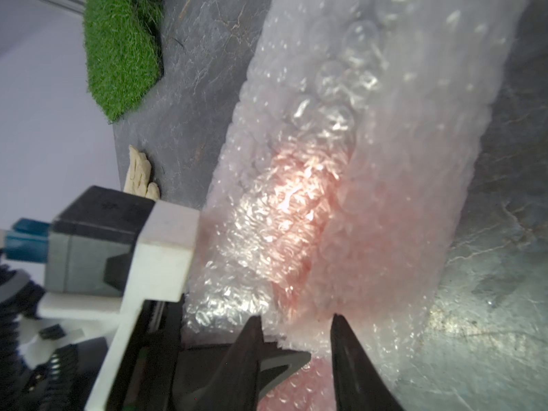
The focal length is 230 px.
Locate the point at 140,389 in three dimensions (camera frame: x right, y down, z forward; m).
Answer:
(-0.062, 0.081, 0.117)

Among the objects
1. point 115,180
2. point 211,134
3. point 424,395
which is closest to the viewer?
point 424,395

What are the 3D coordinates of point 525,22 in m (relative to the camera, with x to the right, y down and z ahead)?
(0.115, -0.078, 0.093)

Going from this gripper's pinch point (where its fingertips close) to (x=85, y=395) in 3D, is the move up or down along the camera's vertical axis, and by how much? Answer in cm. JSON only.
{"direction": "down", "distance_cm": 3.4}

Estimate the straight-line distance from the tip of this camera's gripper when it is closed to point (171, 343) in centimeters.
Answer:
7.7

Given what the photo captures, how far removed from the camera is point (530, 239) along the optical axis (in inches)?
4.00

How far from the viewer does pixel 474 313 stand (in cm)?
12.1

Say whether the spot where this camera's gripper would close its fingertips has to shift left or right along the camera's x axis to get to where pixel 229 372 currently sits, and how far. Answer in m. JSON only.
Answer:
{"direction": "left", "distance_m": 0.021}

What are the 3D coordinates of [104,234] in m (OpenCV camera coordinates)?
(-0.058, 0.009, 0.086)

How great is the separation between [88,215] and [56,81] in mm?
688

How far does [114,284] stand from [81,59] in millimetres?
721

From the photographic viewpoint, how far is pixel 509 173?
0.104 m

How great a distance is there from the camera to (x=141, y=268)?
0.301 ft

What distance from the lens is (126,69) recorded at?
409mm

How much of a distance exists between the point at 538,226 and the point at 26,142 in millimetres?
805

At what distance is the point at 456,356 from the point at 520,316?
0.137ft

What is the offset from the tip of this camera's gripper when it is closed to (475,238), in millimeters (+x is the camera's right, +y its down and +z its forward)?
(101, -31, 21)

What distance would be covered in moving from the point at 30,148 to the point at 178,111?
1.445 ft

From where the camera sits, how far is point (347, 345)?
0.075 m

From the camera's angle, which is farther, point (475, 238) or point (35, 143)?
point (35, 143)

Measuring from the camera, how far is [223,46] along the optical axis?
0.829ft

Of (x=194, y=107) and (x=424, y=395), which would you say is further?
(x=194, y=107)

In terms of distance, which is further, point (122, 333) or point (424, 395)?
point (424, 395)

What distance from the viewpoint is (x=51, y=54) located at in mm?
553

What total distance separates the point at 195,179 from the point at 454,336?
314 mm

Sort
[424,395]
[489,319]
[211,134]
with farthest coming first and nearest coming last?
[211,134] → [424,395] → [489,319]

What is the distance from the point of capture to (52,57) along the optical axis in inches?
21.85
